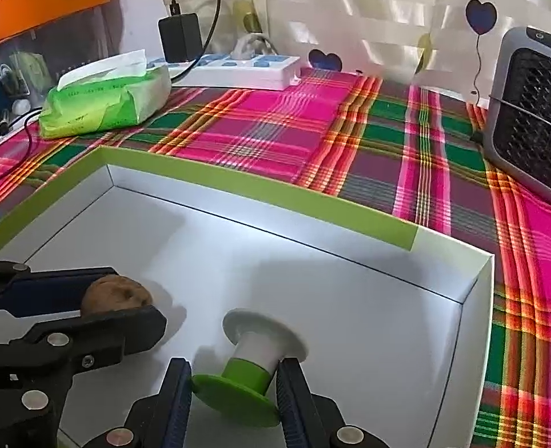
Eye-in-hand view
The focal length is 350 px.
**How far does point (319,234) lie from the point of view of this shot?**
17.6 cm.

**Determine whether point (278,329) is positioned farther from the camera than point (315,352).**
No.

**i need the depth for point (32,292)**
11.4 cm.

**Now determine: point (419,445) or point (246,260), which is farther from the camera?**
Point (246,260).

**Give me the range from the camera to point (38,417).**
5.7 cm.

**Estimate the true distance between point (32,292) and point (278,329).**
9.9 cm.

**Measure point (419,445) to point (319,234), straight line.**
10.8 cm.

